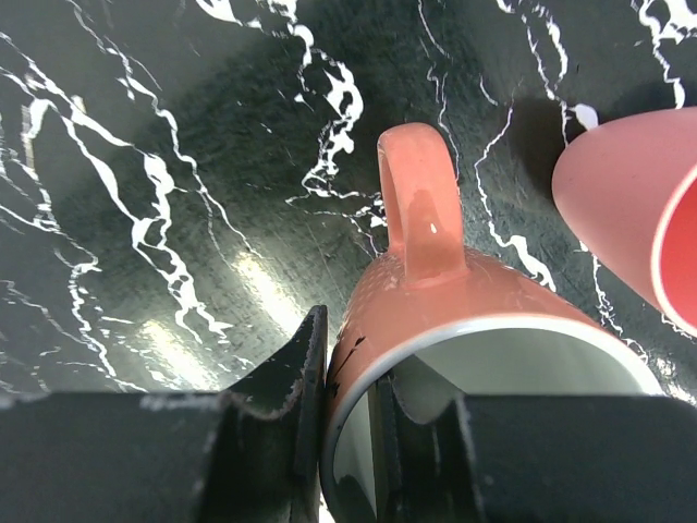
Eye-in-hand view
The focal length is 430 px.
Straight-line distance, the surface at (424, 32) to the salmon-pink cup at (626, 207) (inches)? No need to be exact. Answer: Around 5 in.
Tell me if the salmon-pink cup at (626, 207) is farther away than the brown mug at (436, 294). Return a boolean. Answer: true
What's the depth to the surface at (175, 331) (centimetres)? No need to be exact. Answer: Estimated at 26 cm.
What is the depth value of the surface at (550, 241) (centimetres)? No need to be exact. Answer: Its depth is about 24 cm.
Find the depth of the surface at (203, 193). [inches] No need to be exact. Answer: About 9 in.
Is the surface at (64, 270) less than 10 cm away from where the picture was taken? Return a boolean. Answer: false
